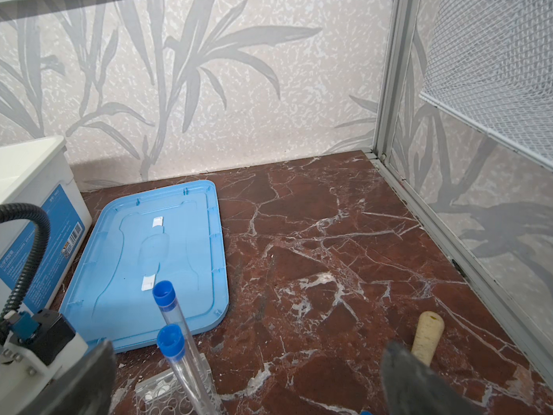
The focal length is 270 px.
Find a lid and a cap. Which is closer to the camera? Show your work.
Lid: pixel (156, 236), depth ≈ 49.6 cm
Cap: pixel (169, 336), depth ≈ 17.5 cm
Depths: 17.5 < 49.6
Closer: cap
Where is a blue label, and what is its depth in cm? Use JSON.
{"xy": [66, 226], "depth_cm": 47.1}
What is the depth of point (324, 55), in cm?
56.6
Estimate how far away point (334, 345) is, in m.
0.313
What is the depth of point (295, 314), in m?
0.349
